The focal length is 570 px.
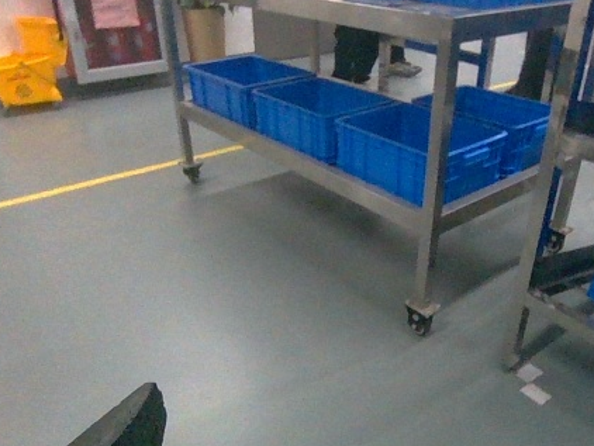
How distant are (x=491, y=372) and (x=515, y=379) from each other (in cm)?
6.5

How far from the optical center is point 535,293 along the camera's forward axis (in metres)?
1.37

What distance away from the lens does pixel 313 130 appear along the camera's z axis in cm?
186.3

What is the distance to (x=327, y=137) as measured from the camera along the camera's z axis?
182.4 centimetres

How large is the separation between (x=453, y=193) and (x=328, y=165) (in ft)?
1.45

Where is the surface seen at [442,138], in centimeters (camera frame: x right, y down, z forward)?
(35.6, -20.5, 138.3)

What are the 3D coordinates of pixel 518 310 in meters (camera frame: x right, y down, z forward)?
(0.566, 0.223, 1.404)

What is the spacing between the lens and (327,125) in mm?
1799

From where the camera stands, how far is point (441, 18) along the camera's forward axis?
4.216 ft

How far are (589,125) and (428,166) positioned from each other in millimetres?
382

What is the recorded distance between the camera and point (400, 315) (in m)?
1.75

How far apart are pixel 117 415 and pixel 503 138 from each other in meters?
1.68

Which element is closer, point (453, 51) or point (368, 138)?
point (453, 51)

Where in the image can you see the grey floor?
(269, 374)

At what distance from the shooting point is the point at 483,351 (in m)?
1.58

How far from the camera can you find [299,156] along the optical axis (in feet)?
6.32
